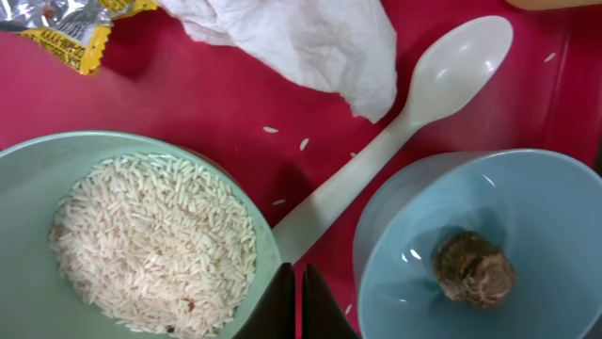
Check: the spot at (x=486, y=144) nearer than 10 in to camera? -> Yes
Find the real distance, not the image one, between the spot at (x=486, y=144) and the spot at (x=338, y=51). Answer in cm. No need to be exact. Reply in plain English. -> The distance separating the spot at (x=486, y=144) and the spot at (x=338, y=51) is roughly 11 cm.
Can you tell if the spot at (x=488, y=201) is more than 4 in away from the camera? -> Yes
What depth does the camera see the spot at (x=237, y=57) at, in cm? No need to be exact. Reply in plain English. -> The camera is separated from the spot at (x=237, y=57) by 14 cm.
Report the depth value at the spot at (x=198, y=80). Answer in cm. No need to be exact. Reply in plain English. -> In camera coordinates, the spot at (x=198, y=80) has a depth of 14 cm.
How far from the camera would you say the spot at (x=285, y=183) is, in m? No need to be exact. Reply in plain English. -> The spot at (x=285, y=183) appears at a camera distance of 0.15 m.
